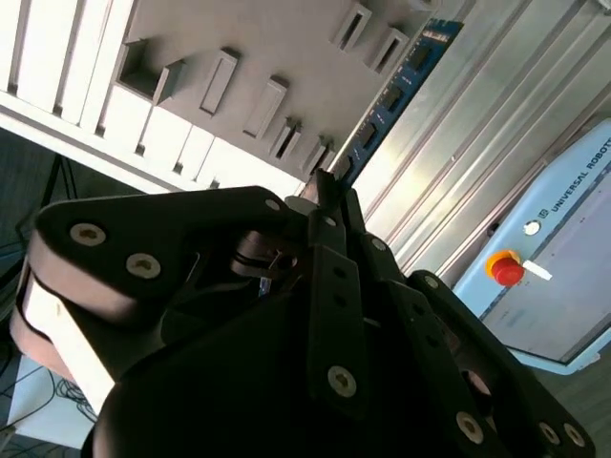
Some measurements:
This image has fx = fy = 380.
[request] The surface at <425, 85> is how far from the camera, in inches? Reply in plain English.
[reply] In camera coordinates, the surface at <425, 85> has a depth of 13.4 inches.
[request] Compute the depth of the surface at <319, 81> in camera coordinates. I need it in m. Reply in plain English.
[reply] The camera is separated from the surface at <319, 81> by 0.333 meters.
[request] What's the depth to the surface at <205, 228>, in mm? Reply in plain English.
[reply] The distance between the lens and the surface at <205, 228> is 95 millimeters.
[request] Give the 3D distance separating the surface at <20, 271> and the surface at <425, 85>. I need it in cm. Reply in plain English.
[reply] The direct distance between the surface at <20, 271> and the surface at <425, 85> works out to 107.5 centimeters.
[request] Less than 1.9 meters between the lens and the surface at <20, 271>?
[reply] Yes.
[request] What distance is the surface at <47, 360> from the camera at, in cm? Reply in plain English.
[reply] The camera is separated from the surface at <47, 360> by 8.5 centimeters.
